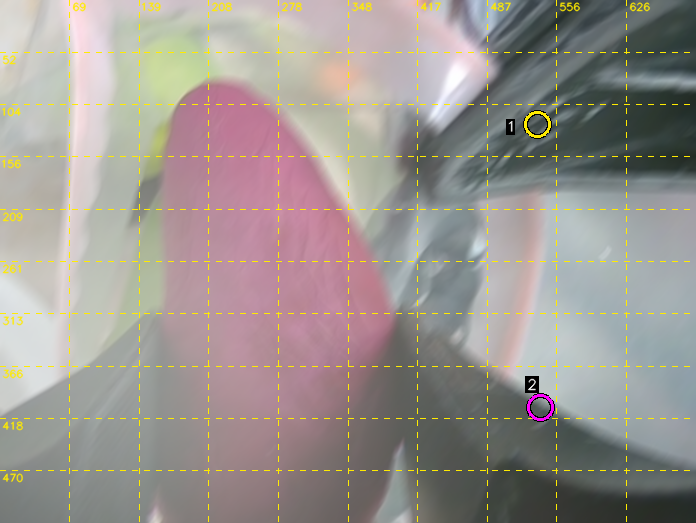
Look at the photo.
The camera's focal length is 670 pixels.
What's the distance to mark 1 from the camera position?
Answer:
around 12.6 cm
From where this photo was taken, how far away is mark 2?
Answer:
around 9.5 cm
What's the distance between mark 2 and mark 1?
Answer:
around 5.5 cm
